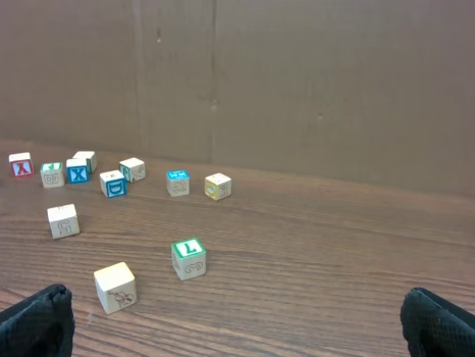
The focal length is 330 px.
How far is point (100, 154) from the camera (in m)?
0.66
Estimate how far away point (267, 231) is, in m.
0.45
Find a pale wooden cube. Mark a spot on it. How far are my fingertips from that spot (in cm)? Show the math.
Where the fingertips would meet: at (244, 303), depth ≈ 9.5 cm
Pale wooden cube: at (217, 182), depth ≈ 50.9 cm
Forward = object depth - fingertip depth = 50.9 - 9.5 = 41.4 cm
Right of the fingertips ≈ -4.1 cm
Down from the fingertips ≈ -3.5 cm
Straight-line distance = √(forward² + right² + down²) = √(41.4² + (-4.1)² + (-3.5)²) = 41.7 cm
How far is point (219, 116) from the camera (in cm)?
60.7
